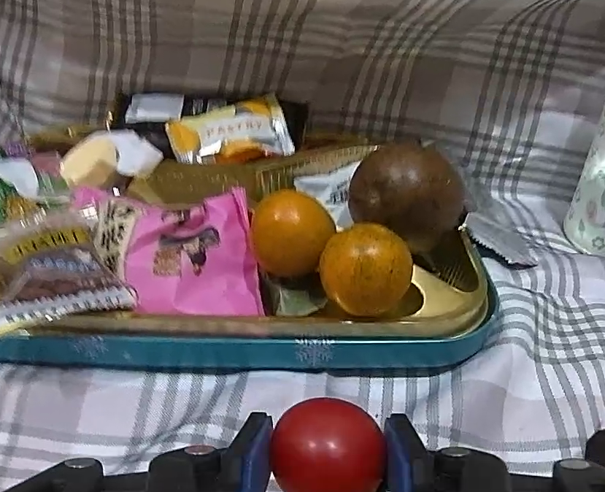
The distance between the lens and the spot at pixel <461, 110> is 15 in.
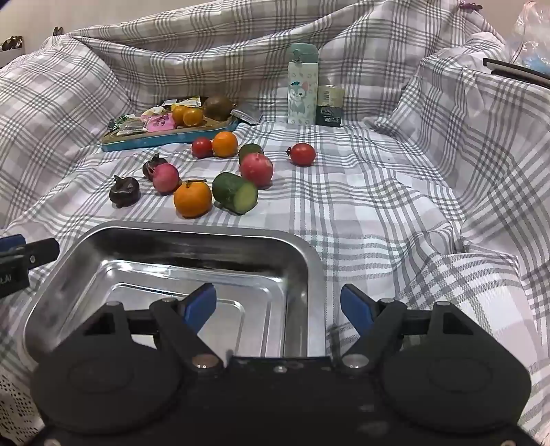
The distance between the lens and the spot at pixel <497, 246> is 7 in.
